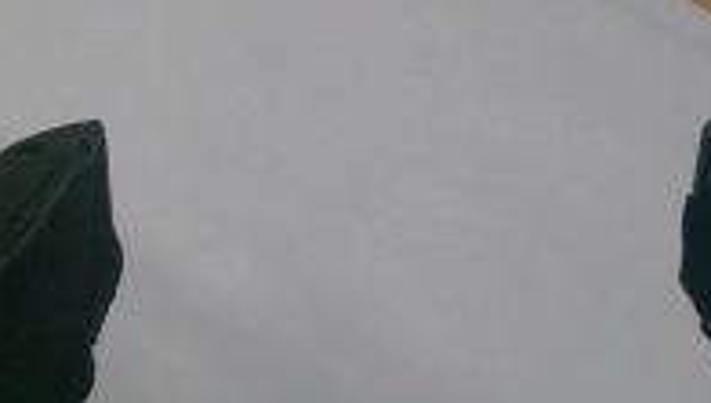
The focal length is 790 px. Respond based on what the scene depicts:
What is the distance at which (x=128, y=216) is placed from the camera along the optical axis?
190 mm

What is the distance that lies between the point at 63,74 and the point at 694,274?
0.575ft

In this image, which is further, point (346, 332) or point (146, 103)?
point (146, 103)

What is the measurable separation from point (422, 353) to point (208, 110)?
3.57 inches

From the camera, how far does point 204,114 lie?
224mm

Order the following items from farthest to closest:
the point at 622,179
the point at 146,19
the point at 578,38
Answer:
the point at 578,38, the point at 622,179, the point at 146,19

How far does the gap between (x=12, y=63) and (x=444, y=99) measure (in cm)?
13.9

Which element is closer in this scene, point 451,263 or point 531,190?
point 451,263

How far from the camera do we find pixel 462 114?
0.270 metres

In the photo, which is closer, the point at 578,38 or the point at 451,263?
the point at 451,263

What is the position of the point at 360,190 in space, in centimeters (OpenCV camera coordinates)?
(0.1, -0.4, 22.6)

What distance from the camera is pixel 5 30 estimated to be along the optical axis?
0.217 meters

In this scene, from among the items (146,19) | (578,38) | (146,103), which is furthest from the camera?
(578,38)

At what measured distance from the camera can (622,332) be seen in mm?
226

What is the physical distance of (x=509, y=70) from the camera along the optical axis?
0.301 m

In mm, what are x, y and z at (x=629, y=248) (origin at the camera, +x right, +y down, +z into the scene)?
(85, 14, 252)

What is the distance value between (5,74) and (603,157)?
198 mm

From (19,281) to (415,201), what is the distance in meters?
0.169

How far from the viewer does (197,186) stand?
8.07 inches

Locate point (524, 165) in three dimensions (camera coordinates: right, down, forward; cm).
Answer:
(5.5, -1.2, 26.2)

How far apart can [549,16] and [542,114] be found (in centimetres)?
7.7

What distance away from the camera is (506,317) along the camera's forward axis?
21.4 cm

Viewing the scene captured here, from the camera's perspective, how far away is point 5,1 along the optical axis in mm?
226
